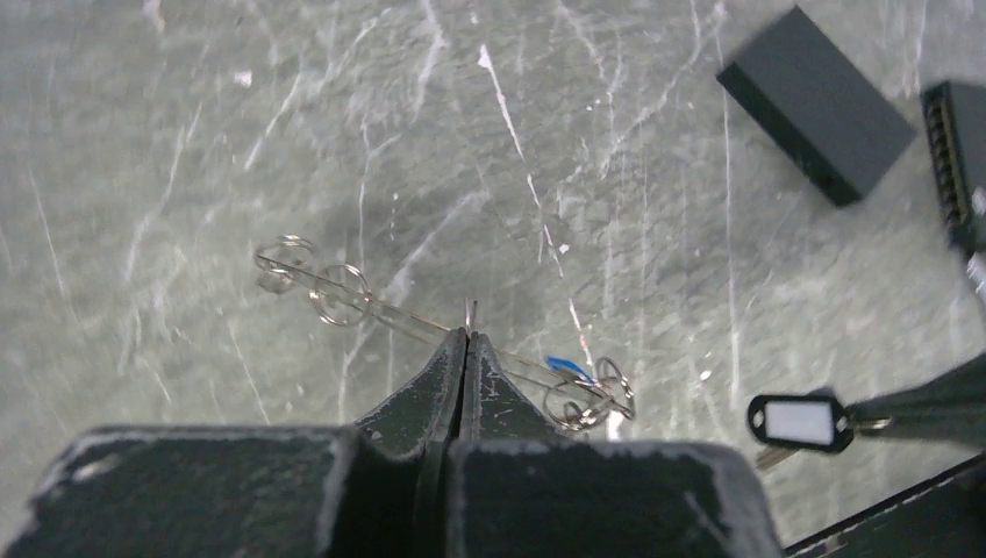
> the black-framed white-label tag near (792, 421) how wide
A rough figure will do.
2 centimetres
